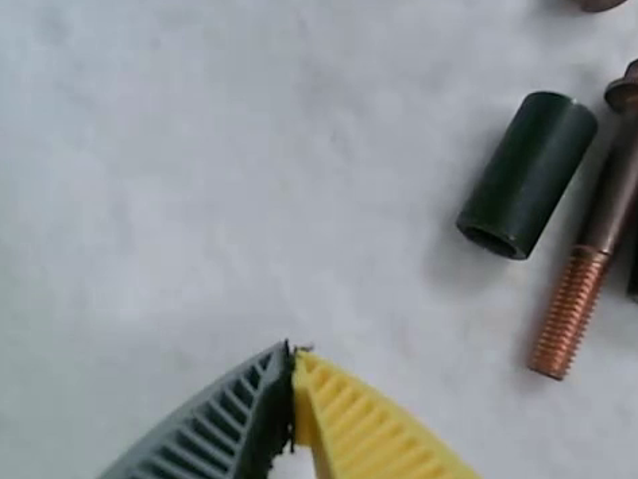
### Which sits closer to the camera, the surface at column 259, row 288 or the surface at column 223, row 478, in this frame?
the surface at column 223, row 478

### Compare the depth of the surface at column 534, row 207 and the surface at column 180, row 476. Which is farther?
the surface at column 534, row 207

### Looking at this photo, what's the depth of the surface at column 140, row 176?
6.0 inches

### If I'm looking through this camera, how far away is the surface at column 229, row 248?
5.8 inches

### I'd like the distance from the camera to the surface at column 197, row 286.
5.8 inches

